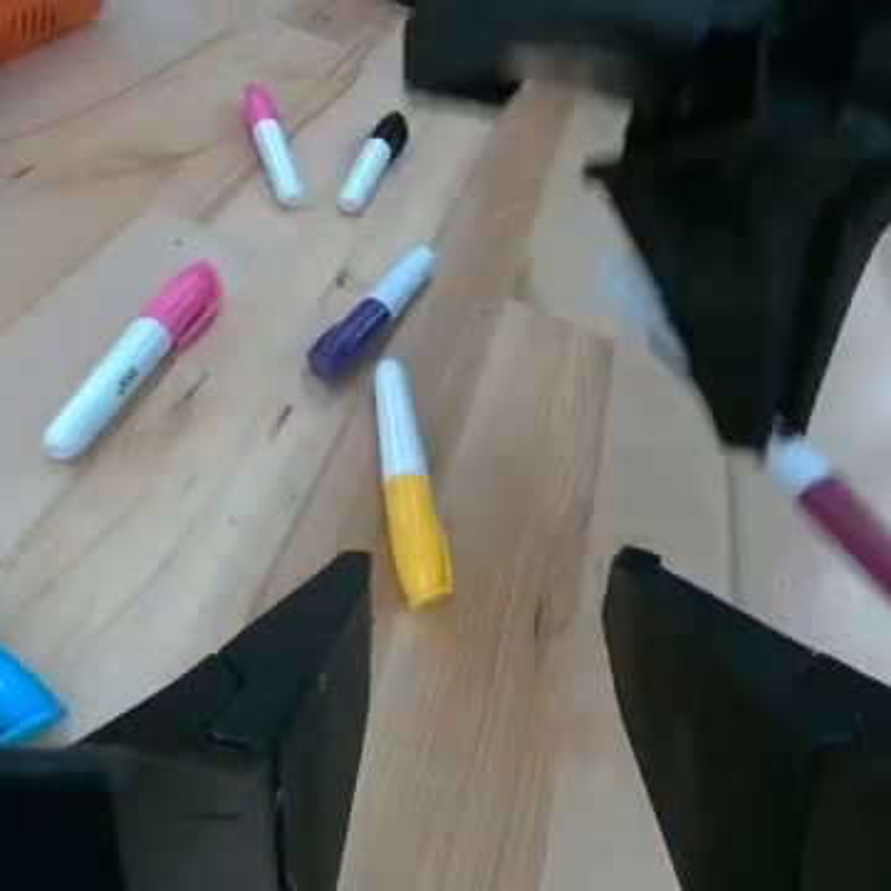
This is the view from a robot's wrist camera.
Which sideways direction, left or right, would bring the gripper nearer to the pink-capped marker near x=271, y=137 as the camera sees it? Return JSON. -> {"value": "left"}
Suppose the robot wants the pink-capped marker near x=271, y=137 to leave its view as fast as possible. Should it rotate the camera right or left? Return JSON. -> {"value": "right"}
